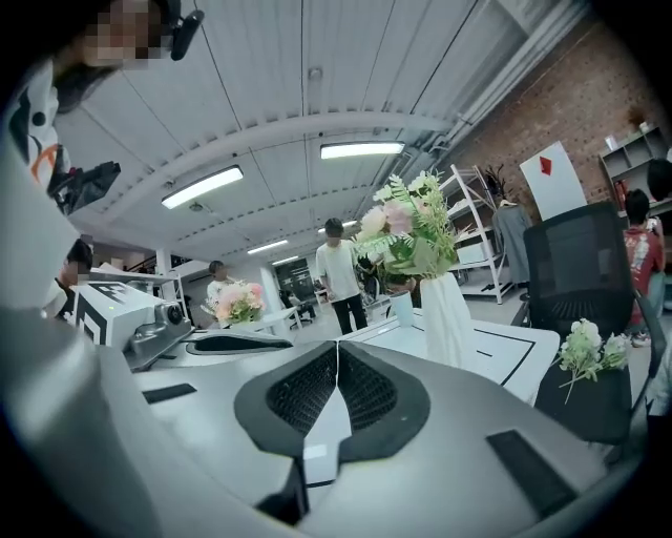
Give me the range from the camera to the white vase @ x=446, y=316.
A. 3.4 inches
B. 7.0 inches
B. 7.0 inches

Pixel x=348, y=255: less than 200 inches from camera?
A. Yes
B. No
A. Yes

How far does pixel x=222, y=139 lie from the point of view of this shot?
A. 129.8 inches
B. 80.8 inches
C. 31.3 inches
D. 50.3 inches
D. 50.3 inches

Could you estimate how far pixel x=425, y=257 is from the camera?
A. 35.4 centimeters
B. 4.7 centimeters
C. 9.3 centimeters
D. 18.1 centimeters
D. 18.1 centimeters

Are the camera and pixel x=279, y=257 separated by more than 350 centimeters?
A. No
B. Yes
B. Yes

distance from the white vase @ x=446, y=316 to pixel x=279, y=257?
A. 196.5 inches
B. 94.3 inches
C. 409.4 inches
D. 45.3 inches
A. 196.5 inches

